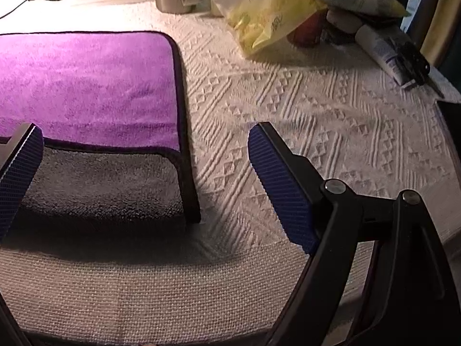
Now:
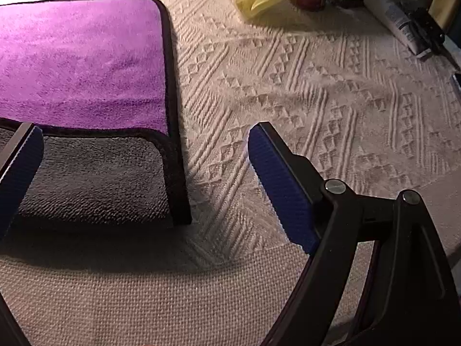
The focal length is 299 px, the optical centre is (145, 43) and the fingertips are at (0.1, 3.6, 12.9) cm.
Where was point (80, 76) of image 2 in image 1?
[102, 101]
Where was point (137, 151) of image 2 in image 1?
[155, 165]
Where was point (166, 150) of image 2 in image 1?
[179, 164]
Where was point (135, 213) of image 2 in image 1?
[155, 212]
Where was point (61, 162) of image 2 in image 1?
[90, 173]
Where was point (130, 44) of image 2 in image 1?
[145, 75]
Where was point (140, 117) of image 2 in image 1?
[156, 138]
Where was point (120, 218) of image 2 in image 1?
[143, 216]
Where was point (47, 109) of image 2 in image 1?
[74, 129]
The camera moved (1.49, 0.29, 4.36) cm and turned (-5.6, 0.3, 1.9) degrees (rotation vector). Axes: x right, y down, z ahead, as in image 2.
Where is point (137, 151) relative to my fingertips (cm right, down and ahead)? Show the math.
Same point in image 1: (155, 165)
Lens distortion: small
Corrected for the turn = (155, 165) rotated by (5.6, -0.3, -1.9) degrees = (157, 132)
Shift in x = 157 − 137 = 20 px
Pixels from centre = 157 − 145 = 12 px
Depth = (focal length × move right − pixels from centre × move ahead) ÷ shift = (299 × 1.49 − 12 × 4.36) ÷ 20 = (445.51 − 52.32) ÷ 20 = 393.19 ÷ 20 = 19.7 cm
Right of the camera ≈ -0.5 cm
Down from the camera ≈ 7.5 cm
Offset = (right, down, depth) − fingertips = (-0.5, 7.5, 19.7) − (0.1, 3.6, 12.9) = (-0.6, 3.9, 6.8) cm
If I closed now, would that point be between the fingertips? no
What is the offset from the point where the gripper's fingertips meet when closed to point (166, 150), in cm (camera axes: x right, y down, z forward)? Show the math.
Same point in image 1: (179, 164)
Lens distortion: too large to triangulate
Depth ≈ 18.4 cm
Right of the camera ≈ 1.4 cm
Down from the camera ≈ 6.9 cm
Offset = (right, down, depth) − fingertips = (1.4, 6.9, 18.4) − (0.1, 3.6, 12.9) = (1.3, 3.3, 5.5) cm
If I closed now, would that point be between the fingertips? no
